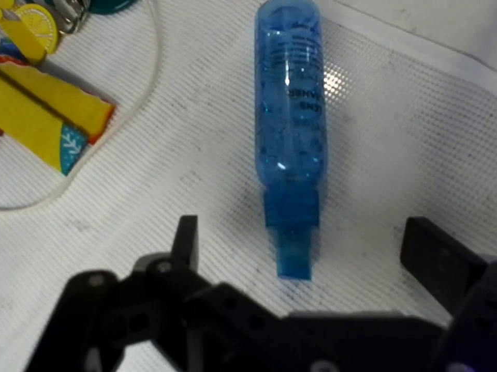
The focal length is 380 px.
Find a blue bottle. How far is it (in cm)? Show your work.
Location: (292, 146)
Edges: (256, 140), (326, 140)
Size in the image = 326 - 256 = 70 px
Physical size: about 3.0 cm
Depth = focal length * physical size / size in the image = 380 * 3.0 / 70 = 16.3 cm
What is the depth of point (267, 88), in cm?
17.0
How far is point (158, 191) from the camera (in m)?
0.19
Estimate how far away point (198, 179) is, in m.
0.19
